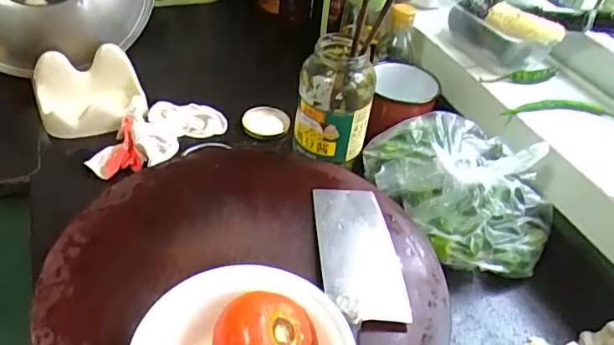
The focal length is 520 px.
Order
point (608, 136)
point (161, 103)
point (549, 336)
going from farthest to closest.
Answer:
1. point (161, 103)
2. point (608, 136)
3. point (549, 336)

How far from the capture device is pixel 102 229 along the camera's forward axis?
0.51 meters

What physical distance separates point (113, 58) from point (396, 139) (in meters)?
0.40

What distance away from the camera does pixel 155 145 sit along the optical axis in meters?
0.64

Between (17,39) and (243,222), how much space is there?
1.412ft

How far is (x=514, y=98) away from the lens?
67.5 centimetres

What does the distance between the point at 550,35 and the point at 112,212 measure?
1.740 ft

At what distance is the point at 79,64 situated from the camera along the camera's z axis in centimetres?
72.4

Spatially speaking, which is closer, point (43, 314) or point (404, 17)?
point (43, 314)

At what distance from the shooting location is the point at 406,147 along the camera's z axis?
1.970 feet

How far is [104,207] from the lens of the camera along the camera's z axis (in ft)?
1.72

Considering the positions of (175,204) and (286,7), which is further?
(286,7)

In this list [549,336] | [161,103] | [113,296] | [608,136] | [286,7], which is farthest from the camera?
[286,7]

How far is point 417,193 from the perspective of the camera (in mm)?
598

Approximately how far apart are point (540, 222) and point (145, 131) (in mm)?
464

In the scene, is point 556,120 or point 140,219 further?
point 556,120

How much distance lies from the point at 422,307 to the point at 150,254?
0.852ft

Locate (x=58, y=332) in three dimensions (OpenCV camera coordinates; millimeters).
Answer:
(-198, 127, 412)

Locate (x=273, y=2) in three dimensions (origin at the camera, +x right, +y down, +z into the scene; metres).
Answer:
(-0.066, -0.333, 1.012)

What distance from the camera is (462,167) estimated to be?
548 millimetres

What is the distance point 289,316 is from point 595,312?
1.042 ft

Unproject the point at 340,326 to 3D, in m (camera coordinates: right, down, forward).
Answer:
(0.027, 0.121, 0.408)

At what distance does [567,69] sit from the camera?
0.68m
